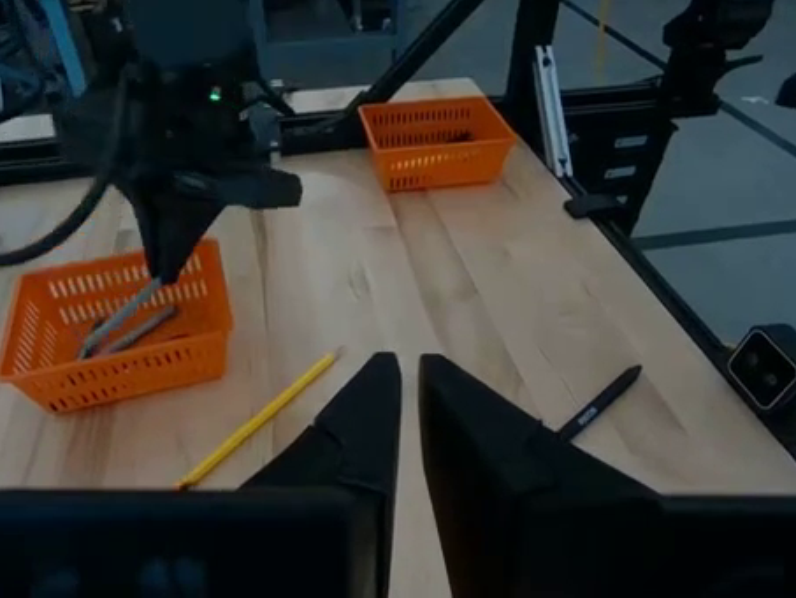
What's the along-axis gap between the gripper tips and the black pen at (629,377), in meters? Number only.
0.281
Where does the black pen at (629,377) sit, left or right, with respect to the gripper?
right
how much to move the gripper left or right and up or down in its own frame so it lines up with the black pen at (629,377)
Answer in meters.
right by 0.188, down by 0.154
